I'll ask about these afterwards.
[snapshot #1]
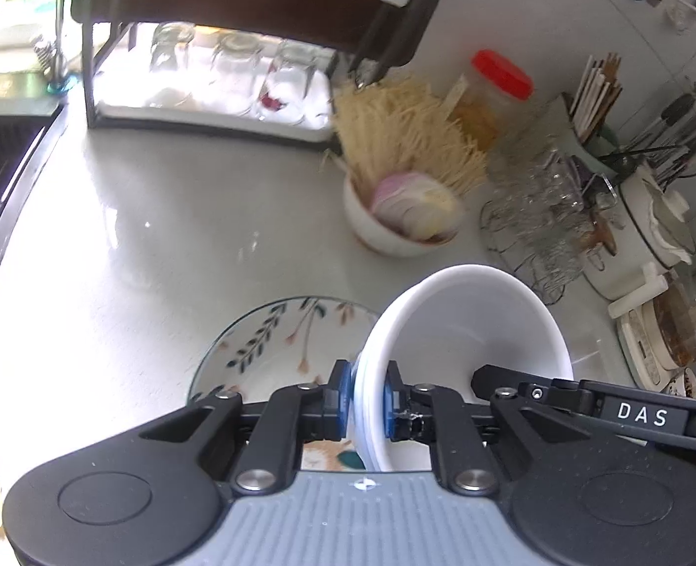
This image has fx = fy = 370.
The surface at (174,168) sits 32 cm from the camera.
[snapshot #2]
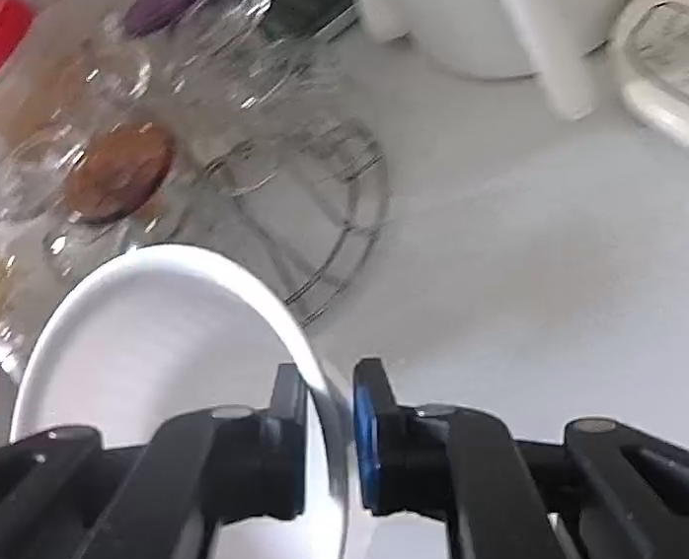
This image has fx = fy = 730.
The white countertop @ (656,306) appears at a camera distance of 30 cm.
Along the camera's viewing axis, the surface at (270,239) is 42 cm out.
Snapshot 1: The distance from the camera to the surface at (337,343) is 27 cm.
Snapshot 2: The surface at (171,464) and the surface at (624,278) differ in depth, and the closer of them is the surface at (171,464).
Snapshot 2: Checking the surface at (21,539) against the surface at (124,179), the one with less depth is the surface at (21,539).
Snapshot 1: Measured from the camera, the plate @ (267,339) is 25 cm away.
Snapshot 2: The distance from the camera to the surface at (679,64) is 31 cm.
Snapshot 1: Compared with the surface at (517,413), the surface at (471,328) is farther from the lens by 10 cm.
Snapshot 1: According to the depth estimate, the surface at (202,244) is 30 cm from the camera.
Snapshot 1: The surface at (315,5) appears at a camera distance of 30 cm.
